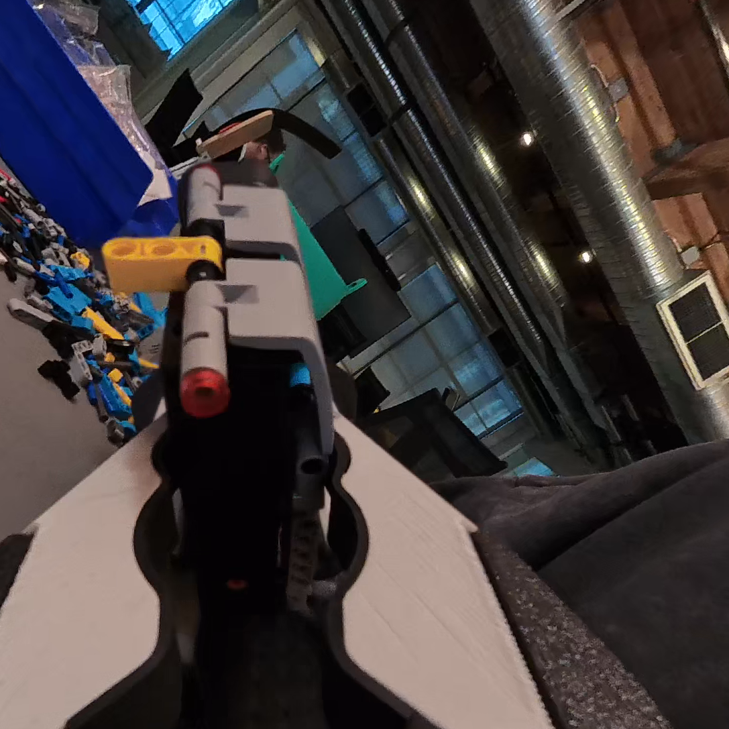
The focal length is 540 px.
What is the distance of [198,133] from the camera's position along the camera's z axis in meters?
2.953

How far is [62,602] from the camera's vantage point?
66mm

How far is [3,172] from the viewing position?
0.446 meters

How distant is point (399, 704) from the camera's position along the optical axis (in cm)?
6.1

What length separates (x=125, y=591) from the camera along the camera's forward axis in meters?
0.070

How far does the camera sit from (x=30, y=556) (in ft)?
0.241

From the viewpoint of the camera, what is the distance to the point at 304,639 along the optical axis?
0.327 m

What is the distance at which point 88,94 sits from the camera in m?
0.471
